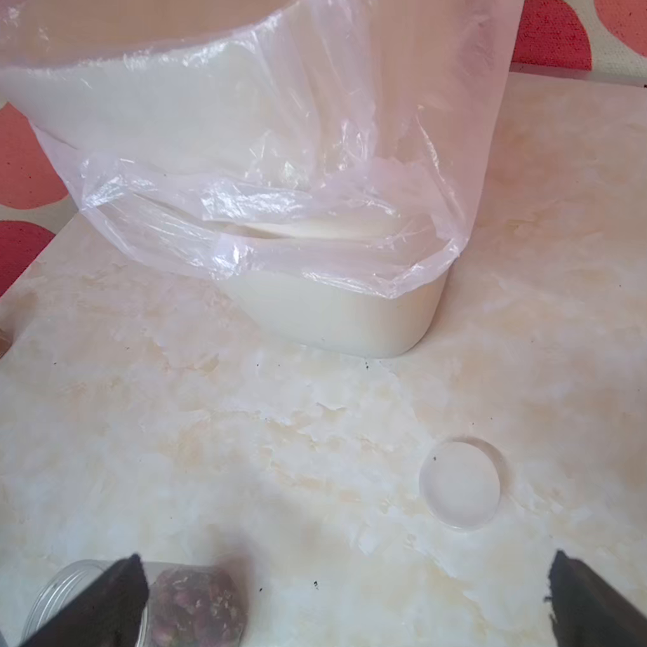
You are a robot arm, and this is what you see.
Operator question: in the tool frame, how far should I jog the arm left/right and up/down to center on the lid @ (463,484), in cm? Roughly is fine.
Move 8 centimetres right and 13 centimetres down.
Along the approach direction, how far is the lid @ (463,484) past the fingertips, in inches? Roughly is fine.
I'd say 7 inches.
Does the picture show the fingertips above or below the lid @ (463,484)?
In the picture, the fingertips are below the lid @ (463,484).
